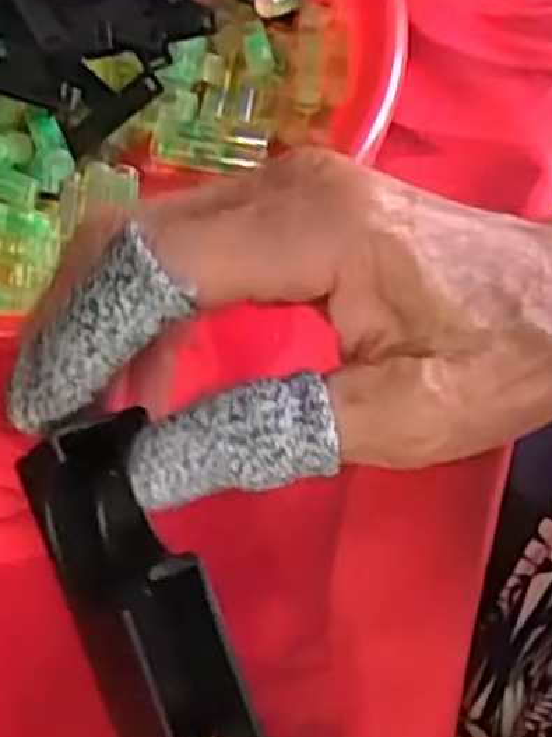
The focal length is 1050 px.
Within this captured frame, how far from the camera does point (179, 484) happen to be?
0.22 meters

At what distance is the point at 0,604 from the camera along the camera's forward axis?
1.033ft

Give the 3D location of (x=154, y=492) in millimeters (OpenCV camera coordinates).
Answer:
(-26, 26, 221)

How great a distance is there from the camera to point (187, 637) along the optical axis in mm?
249

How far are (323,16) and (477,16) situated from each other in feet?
0.20

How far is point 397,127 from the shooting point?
394mm

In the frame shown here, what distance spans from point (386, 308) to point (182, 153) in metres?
0.18

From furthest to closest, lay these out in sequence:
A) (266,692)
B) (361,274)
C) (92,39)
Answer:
1. (92,39)
2. (266,692)
3. (361,274)

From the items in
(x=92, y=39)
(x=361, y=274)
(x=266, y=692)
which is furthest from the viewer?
(x=92, y=39)

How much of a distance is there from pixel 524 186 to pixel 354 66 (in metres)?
0.07

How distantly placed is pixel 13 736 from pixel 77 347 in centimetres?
13.6

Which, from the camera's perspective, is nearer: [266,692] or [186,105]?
[266,692]

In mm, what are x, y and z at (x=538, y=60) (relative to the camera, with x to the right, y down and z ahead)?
(96, -111, 411)

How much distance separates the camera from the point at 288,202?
0.22 meters

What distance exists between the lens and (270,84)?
0.39 meters

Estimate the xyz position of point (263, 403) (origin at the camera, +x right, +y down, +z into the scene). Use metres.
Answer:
(-0.003, 0.008, 0.221)

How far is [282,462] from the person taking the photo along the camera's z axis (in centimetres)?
21.9

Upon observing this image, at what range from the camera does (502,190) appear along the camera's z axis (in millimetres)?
389

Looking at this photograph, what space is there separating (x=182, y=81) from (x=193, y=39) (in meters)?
0.01

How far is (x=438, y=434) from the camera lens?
224mm
